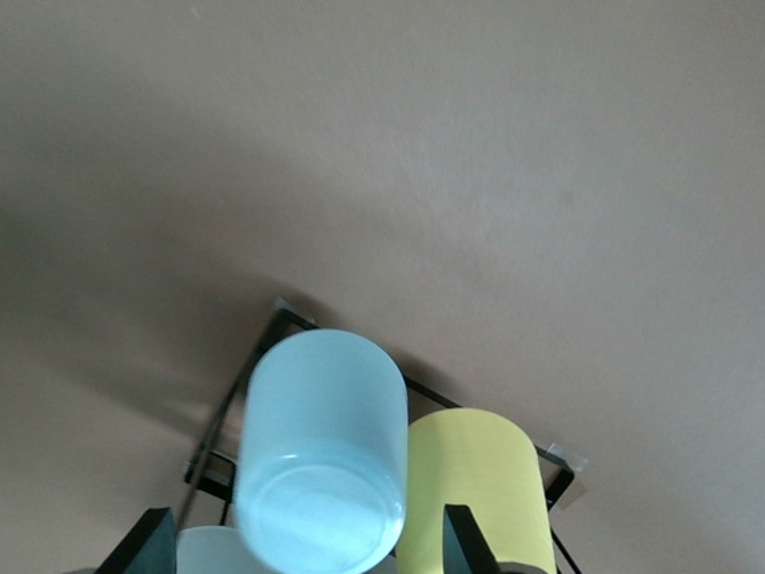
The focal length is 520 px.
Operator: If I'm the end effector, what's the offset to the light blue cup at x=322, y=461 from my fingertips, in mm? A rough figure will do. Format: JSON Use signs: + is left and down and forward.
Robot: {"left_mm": -4, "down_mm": -18, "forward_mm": 5}
